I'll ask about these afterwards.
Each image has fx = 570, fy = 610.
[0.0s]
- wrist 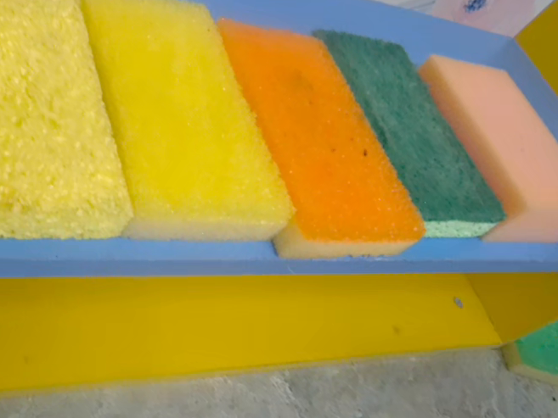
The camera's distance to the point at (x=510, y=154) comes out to 342 mm.
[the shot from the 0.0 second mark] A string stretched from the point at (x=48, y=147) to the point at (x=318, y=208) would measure 112 mm.
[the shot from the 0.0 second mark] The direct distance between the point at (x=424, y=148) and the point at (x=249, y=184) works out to 124 mm.
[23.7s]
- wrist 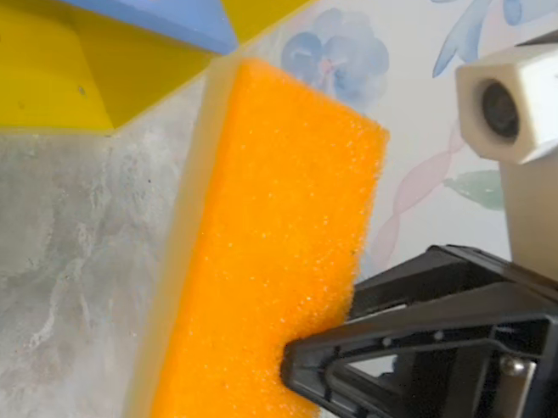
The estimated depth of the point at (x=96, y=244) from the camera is 432 mm.
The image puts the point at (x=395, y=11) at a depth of 829 mm.
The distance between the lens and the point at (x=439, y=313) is 202 mm.
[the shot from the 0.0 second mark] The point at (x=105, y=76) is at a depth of 216 mm.
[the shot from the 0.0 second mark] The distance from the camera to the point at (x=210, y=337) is 365 mm.
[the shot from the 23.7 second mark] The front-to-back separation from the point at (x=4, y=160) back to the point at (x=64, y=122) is 66 mm.
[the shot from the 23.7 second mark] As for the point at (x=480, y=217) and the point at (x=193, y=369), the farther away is the point at (x=480, y=217).
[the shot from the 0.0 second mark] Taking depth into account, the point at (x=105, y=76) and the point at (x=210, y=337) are 197 mm apart.
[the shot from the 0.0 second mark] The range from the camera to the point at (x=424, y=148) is 320 mm.
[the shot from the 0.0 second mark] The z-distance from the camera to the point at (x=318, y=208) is 245 mm.
